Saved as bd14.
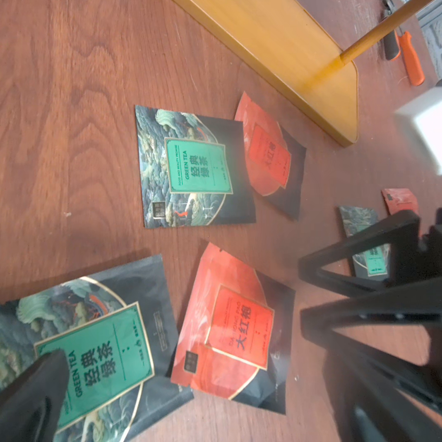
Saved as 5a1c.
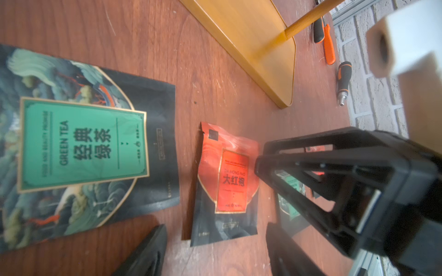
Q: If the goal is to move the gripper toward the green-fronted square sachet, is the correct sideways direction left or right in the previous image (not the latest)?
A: left
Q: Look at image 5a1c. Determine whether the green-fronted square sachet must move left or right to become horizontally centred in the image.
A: right
